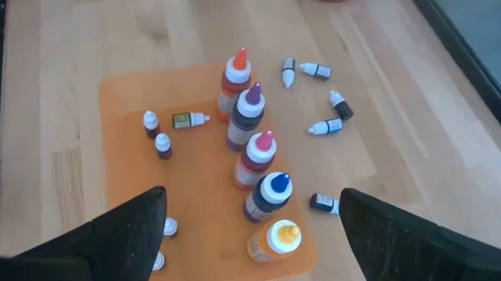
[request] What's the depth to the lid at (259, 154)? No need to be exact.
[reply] The depth is 273 millimeters.
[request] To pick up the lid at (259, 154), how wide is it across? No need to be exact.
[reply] Close to 29 millimeters.
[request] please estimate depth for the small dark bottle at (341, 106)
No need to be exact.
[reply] Looks like 406 millimeters.
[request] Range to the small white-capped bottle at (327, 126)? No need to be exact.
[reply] The depth is 389 millimeters.
